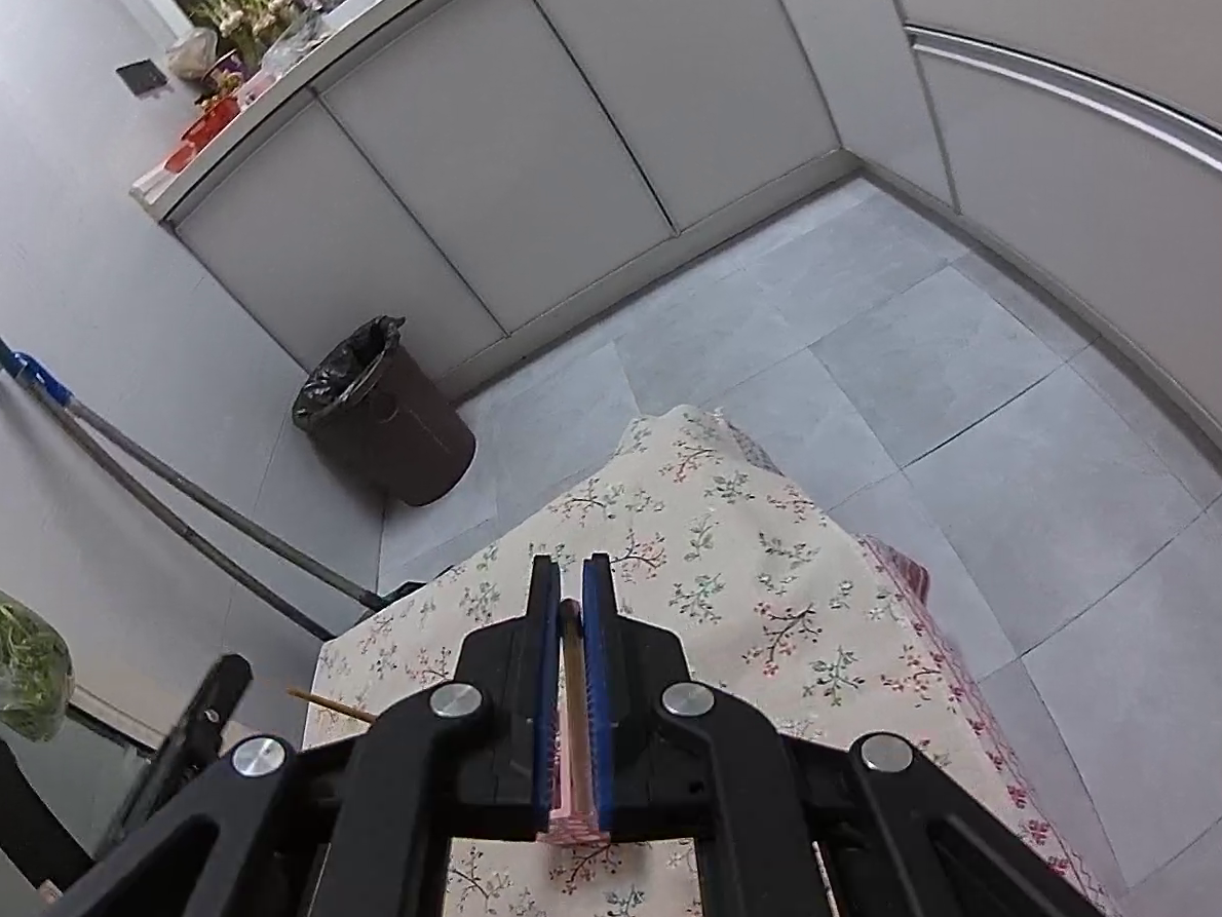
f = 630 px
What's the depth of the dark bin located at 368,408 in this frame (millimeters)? 1063 mm.
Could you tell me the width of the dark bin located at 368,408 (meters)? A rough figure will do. 0.23 m.
